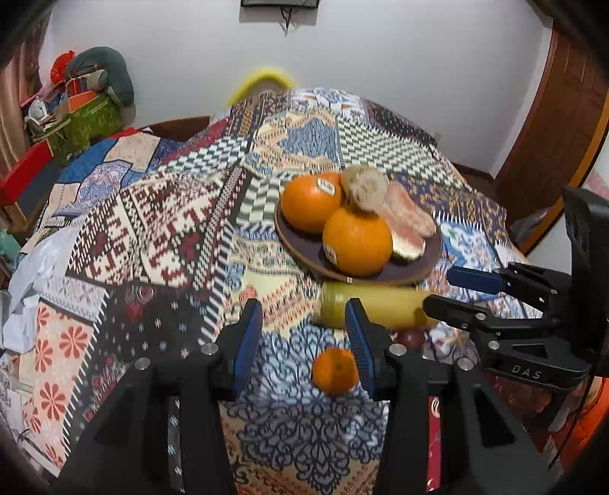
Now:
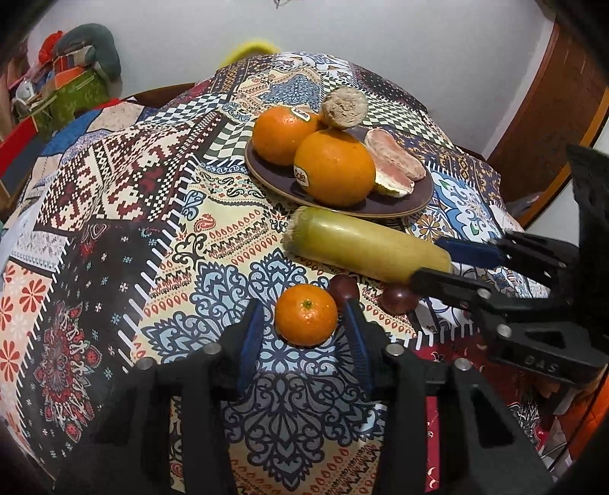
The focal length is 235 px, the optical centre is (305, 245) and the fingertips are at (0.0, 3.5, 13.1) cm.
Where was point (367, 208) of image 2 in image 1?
[384, 272]
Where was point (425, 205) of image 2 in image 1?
[434, 262]
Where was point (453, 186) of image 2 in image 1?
[461, 234]
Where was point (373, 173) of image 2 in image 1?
[390, 243]
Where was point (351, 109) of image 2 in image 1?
[373, 192]
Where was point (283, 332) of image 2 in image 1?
[320, 385]
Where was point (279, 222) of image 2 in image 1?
[310, 289]
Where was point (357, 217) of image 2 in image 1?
[377, 285]
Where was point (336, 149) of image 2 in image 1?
[360, 230]
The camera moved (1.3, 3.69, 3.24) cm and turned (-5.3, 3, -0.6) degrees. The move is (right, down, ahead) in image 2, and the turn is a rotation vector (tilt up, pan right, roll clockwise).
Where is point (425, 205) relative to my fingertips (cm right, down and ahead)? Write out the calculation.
Same point in image 1: (434, 262)
Lens distortion: too large to triangulate
Estimated depth ≈ 18.0 cm
Right of the camera ≈ 10.2 cm
Down from the camera ≈ -3.5 cm
Offset = (right, down, depth) − fingertips = (10.2, -3.5, 18.0) − (0.0, 3.5, 13.1) = (10.2, -7.0, 4.9) cm
Would the fingertips close on that exact spot? no
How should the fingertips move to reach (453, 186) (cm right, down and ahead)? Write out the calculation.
Same point in image 1: (461, 234)
Lens distortion: too large to triangulate
Estimated depth ≈ 24.8 cm
Right of the camera ≈ 18.8 cm
Down from the camera ≈ -7.5 cm
Offset = (right, down, depth) − fingertips = (18.8, -7.5, 24.8) − (0.0, 3.5, 13.1) = (18.8, -11.0, 11.7) cm
Would the fingertips close on that exact spot? no
